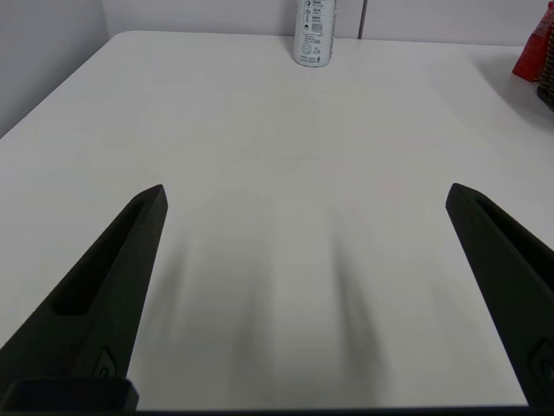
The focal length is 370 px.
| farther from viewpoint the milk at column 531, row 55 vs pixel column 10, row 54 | The milk at column 531, row 55. |
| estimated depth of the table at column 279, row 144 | 0.341 meters. |
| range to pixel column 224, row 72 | 0.462 meters. |
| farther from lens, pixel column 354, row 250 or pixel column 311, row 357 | Pixel column 354, row 250. |
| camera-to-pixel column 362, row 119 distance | 0.382 meters. |
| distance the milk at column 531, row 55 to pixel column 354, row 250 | 0.405 meters. |
